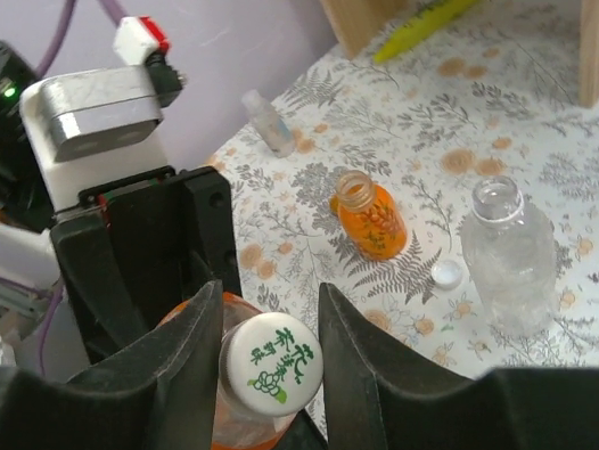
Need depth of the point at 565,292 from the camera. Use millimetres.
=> The depth is 436 mm.
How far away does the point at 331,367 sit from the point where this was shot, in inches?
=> Approximately 4.4 in.
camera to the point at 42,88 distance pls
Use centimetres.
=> Depth: 16.0 cm.
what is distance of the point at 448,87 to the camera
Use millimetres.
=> Roughly 650 mm from the viewpoint.
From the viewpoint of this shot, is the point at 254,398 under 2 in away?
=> no
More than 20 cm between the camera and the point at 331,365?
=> no
